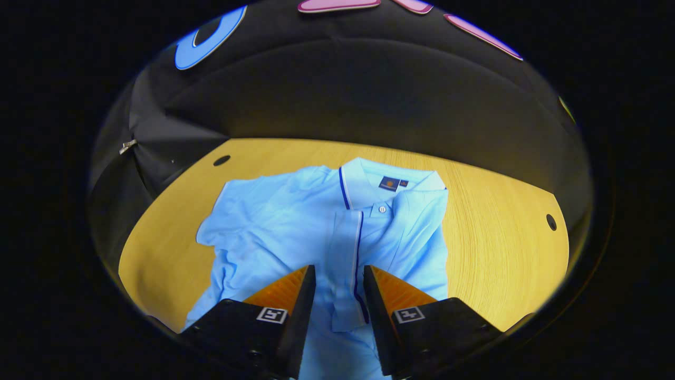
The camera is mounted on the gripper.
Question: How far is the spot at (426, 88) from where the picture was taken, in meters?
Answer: I'd estimate 0.178 m.

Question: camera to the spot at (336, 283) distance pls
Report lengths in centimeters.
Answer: Somewhere near 14.2 cm.

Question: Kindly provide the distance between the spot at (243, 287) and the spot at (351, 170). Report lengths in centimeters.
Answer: Around 25.0 cm.

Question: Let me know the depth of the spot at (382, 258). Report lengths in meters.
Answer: 0.160 m or so.

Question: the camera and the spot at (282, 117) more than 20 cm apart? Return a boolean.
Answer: true

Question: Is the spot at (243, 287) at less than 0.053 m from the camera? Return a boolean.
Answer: false

